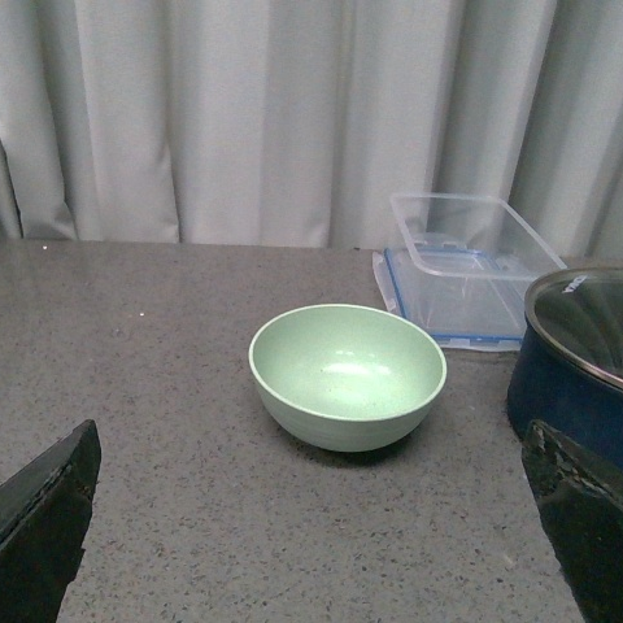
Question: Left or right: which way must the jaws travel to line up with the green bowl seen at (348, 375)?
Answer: Right

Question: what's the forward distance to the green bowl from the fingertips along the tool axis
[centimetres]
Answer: Roughly 26.2 centimetres

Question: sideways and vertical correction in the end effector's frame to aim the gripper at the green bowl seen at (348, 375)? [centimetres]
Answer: 6.3 centimetres right and 17.9 centimetres down

